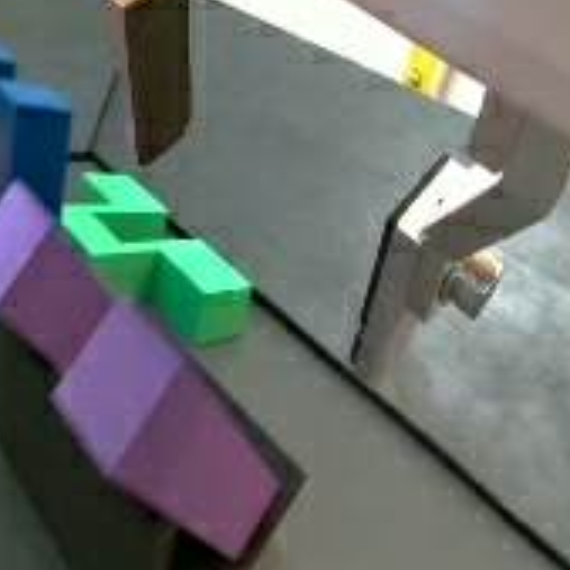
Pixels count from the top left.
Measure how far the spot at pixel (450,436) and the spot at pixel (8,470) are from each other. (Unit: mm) ~263 mm.
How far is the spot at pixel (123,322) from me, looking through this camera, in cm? ~14.8 cm.
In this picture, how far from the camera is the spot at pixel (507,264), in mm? ~390 mm.
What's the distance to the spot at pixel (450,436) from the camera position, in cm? ~34.8 cm.
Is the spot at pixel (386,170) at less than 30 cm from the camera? No.
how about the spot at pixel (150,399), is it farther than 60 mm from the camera Yes.
